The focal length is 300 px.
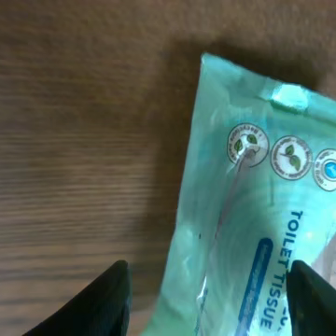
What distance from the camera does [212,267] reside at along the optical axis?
10.4 centimetres

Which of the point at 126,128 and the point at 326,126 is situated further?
the point at 126,128

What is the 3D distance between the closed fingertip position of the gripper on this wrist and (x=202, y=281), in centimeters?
1.4

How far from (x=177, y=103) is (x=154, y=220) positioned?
50 mm

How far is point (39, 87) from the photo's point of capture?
0.366ft

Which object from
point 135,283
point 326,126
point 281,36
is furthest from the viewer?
point 135,283

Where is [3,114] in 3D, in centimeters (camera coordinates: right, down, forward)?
(-5.7, -1.9, 11.2)

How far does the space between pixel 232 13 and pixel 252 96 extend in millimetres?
39

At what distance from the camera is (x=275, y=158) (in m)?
0.092

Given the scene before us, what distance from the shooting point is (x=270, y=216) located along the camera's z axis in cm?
9.3

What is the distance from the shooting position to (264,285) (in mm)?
95

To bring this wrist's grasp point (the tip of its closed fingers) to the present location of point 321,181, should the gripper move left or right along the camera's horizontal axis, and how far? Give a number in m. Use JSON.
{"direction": "right", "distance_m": 0.037}

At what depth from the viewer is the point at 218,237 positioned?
102 millimetres

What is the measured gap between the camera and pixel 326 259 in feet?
0.514

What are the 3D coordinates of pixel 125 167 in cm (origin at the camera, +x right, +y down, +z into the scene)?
(-1.7, 0.0, 12.5)

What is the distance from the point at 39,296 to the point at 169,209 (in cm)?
6.6

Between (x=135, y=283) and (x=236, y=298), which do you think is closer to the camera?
(x=236, y=298)

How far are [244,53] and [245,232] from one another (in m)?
0.071

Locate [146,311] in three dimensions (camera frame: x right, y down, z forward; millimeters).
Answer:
(-10, 68, 146)

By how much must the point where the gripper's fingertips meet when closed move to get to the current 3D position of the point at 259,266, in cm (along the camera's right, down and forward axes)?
(1.8, -0.3, 0.1)

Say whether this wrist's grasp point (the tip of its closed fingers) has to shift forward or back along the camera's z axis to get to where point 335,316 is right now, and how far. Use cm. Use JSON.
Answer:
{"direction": "back", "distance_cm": 3.6}

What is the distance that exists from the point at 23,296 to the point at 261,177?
110mm

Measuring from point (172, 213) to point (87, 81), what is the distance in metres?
0.063

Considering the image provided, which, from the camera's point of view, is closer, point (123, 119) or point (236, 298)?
point (236, 298)

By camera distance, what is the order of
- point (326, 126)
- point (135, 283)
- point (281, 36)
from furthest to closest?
point (135, 283) → point (281, 36) → point (326, 126)

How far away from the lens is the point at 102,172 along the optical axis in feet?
0.406

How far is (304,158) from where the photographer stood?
0.091 metres
